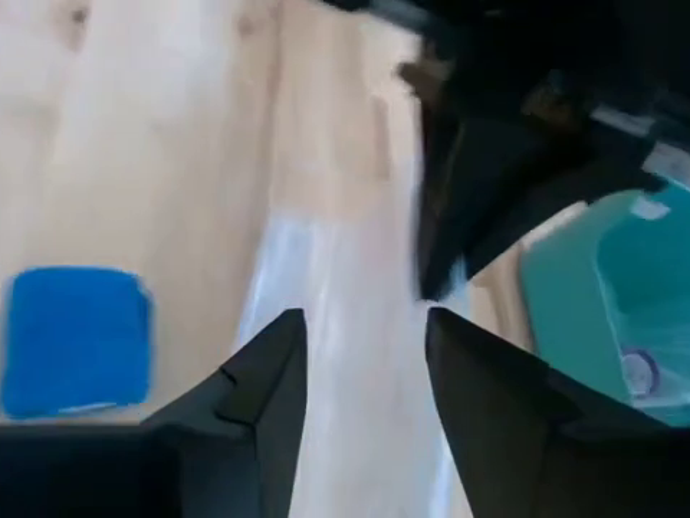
<question>Does the roll @ column 76, row 338 appear on the left or right relative to the tool tip?</question>
<answer>left</answer>
<question>lateral offset of the bag @ column 331, row 289 from the gripper fingers?</question>
<answer>left by 0.2in</answer>
<question>How far above or below the gripper's pointing line is the roll @ column 76, row 338 in the wrist camera image?</question>
<answer>down by 1.3in</answer>
